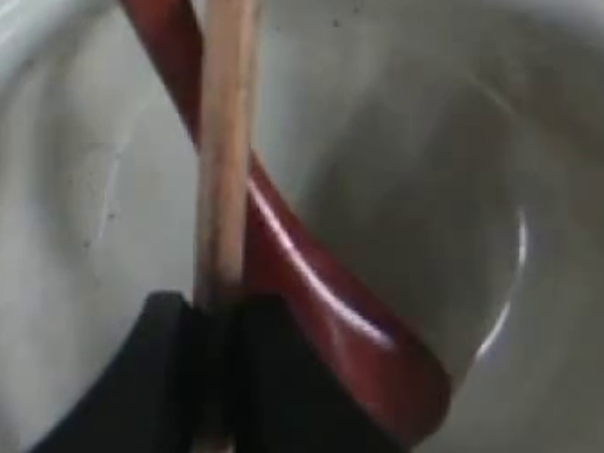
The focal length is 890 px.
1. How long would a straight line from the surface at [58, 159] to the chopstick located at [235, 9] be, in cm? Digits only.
6.5
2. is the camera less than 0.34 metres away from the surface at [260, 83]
Yes
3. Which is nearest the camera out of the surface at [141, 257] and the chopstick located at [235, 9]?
chopstick located at [235, 9]
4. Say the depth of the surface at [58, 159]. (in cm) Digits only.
15.6
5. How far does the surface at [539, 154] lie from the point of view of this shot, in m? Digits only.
0.157
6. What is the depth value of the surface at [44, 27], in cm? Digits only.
11.9
